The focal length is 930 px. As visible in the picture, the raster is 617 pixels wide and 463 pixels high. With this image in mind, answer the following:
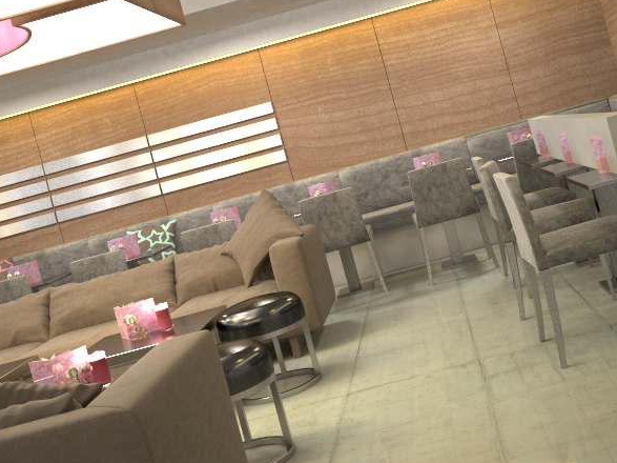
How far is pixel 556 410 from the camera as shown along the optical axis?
10.3 ft

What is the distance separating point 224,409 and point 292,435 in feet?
3.46

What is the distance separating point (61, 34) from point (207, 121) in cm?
323

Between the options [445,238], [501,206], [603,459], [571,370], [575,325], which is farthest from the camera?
[445,238]

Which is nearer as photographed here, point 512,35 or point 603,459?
point 603,459

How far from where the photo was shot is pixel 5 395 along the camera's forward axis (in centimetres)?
243

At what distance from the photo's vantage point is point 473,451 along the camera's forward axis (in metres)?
3.02

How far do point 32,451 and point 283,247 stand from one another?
294 cm

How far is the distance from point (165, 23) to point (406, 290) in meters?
2.43

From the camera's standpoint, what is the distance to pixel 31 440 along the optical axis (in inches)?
85.2

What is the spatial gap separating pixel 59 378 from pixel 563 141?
262 cm

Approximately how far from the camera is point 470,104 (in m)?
7.42

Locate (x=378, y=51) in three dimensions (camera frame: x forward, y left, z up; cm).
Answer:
(745, -57, 147)

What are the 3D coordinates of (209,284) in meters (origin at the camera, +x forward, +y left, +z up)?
(5.56, 0.57, -0.30)

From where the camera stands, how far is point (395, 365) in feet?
14.3

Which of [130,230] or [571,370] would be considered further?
[130,230]

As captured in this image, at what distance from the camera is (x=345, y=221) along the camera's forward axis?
6.16 m

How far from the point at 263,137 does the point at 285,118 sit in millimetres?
239

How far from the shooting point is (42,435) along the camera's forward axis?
2.16 m

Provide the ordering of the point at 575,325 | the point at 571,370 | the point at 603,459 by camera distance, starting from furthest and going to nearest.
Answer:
the point at 575,325 > the point at 571,370 > the point at 603,459

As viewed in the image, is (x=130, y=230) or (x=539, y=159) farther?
(x=130, y=230)

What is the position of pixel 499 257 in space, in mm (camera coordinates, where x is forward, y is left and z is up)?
(6435, -1330, -180)

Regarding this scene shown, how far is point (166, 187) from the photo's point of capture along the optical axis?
7764mm
